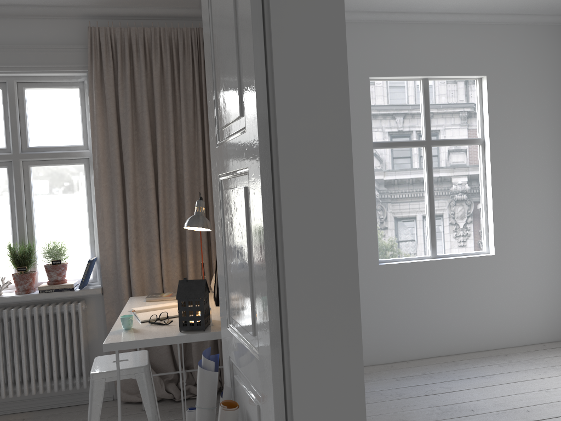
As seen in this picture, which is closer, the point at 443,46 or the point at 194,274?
the point at 194,274

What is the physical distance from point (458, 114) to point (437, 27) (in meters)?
3.99

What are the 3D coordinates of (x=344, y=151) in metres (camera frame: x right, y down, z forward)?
(0.19, -0.17, 1.45)

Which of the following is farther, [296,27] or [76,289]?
[76,289]

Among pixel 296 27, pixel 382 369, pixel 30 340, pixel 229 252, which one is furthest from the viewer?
pixel 382 369

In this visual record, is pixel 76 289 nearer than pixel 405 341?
Yes

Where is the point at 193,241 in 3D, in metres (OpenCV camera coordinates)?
(-0.62, 0.23, 3.45)

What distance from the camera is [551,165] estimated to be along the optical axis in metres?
4.19

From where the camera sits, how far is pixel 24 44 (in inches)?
133

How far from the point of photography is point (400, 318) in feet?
12.9

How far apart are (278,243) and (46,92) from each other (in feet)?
9.32

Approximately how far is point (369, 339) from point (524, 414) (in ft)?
4.07

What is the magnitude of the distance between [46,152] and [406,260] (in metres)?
2.90

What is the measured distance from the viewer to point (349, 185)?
145cm

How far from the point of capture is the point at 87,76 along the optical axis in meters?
3.46

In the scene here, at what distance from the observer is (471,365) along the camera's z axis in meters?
3.76

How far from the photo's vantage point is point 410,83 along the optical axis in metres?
7.49

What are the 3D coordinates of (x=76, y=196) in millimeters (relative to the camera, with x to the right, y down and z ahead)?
(-1495, -90, 3568)

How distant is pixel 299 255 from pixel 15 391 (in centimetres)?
288

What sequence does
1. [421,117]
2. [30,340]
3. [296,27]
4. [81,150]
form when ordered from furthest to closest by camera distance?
[421,117], [81,150], [30,340], [296,27]

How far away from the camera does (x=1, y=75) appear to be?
3.40 metres

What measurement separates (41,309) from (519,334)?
3.78 m

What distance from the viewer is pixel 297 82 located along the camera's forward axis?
4.65 feet
